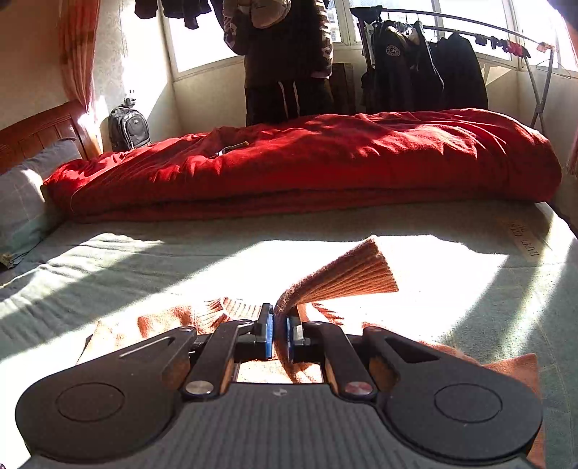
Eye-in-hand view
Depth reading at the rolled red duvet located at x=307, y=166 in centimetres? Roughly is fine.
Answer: 54 cm.
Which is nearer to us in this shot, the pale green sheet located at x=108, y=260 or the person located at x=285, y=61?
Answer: The pale green sheet.
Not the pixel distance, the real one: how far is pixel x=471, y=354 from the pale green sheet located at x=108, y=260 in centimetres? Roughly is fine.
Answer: 70 cm.
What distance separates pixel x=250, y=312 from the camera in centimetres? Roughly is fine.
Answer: 34 cm.
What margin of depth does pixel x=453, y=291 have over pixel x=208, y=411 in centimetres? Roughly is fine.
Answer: 26 cm.
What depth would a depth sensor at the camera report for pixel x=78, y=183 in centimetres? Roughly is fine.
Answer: 84 cm.
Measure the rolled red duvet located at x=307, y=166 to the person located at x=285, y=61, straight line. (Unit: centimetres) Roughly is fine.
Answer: 58 cm.
